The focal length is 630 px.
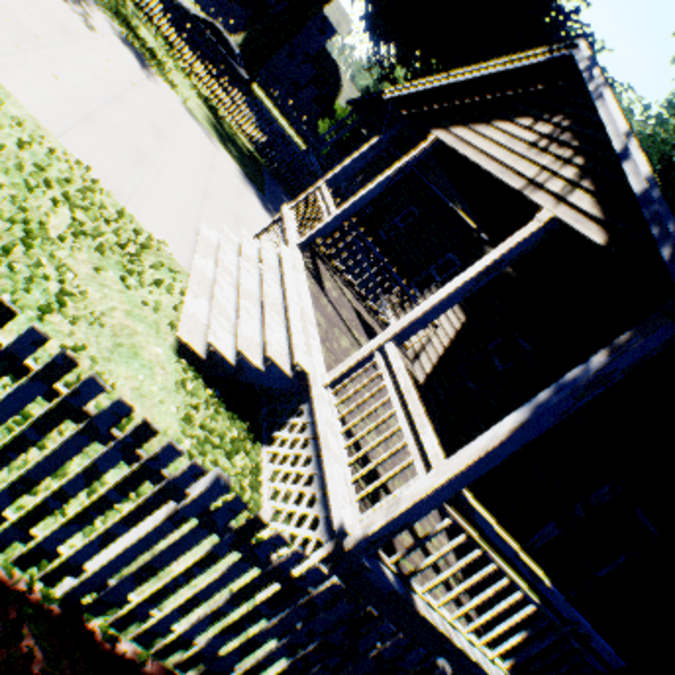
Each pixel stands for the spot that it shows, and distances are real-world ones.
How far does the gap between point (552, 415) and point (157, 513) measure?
124 inches

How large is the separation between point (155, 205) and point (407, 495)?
6789 millimetres

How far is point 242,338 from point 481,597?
395cm

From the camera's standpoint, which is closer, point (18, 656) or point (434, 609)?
point (18, 656)

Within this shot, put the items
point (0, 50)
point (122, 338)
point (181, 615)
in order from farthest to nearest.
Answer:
point (0, 50) → point (122, 338) → point (181, 615)

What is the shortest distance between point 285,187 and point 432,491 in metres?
20.7

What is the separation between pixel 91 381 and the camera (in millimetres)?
3428

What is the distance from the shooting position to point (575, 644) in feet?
22.2

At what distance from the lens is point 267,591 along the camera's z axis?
19.4ft

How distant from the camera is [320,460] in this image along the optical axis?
6.94 meters

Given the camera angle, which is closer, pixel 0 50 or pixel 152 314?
pixel 152 314

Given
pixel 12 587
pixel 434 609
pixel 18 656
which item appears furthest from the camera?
pixel 434 609

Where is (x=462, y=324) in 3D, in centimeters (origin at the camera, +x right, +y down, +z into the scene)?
(319, -38, 1582)

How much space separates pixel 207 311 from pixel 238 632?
4.97 meters

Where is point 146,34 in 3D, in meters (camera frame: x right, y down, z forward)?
(-6.12, -9.79, 19.58)

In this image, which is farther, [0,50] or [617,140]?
[0,50]

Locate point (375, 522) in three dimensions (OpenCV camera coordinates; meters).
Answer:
(0.35, 1.57, 5.62)

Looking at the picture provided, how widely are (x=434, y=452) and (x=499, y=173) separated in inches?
185

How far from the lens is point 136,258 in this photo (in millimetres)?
8258

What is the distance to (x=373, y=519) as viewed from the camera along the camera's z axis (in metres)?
5.66

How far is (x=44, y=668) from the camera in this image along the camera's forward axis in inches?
149

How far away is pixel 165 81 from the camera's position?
1725 centimetres

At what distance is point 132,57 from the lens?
15.6 m
